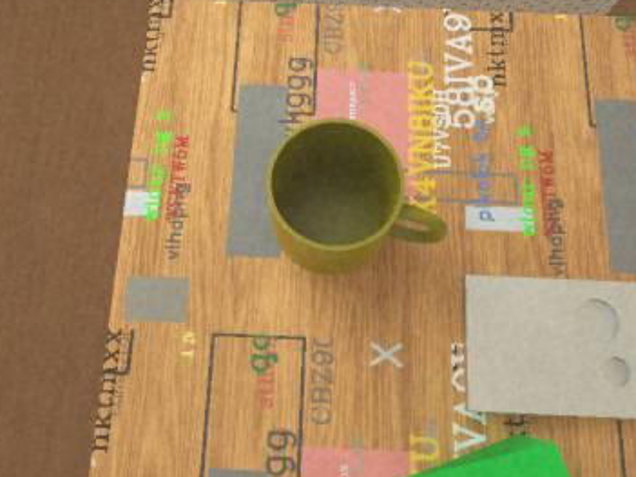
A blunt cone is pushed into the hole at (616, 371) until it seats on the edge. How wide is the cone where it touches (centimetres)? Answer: 2
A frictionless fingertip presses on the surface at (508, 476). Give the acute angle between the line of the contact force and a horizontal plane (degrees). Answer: 52
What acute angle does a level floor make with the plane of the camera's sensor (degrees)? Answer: 12
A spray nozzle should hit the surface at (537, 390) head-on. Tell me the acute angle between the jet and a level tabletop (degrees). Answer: 90
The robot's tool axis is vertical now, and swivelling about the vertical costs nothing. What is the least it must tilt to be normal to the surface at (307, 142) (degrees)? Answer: 90
